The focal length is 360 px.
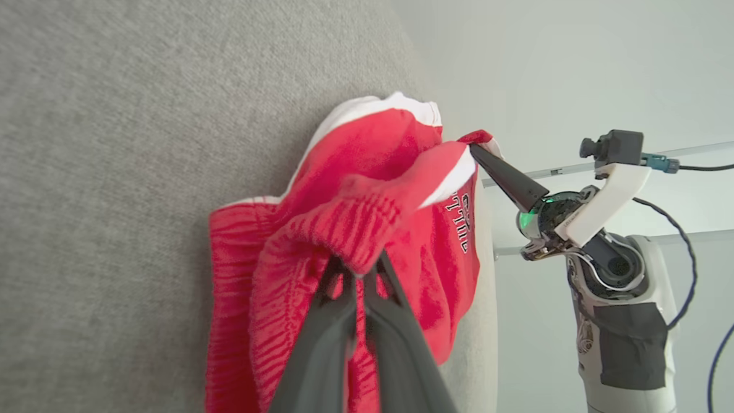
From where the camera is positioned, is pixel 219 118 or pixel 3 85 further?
pixel 219 118

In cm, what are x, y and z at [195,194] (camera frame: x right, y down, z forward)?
(-6.1, -0.4, 12.8)

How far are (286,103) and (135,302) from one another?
11.0cm

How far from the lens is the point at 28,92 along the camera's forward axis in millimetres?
87

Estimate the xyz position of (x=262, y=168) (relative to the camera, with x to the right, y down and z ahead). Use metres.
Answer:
(-0.046, -0.017, 0.157)

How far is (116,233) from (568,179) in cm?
137.1

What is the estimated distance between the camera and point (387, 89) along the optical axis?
293 millimetres

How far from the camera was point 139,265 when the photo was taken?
0.109m

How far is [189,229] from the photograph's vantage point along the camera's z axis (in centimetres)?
12.5

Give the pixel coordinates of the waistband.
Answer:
[331, 233]

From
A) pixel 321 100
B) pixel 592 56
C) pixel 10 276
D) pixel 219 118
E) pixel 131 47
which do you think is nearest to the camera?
pixel 10 276

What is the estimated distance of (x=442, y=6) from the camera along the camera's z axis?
0.676 meters

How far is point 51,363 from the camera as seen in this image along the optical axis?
8.8 cm

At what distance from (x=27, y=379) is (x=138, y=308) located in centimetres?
3.0

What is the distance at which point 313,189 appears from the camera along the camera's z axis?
5.98 inches

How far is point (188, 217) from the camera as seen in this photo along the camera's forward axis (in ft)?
0.408

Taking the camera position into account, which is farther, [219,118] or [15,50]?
[219,118]

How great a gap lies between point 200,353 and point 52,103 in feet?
0.295
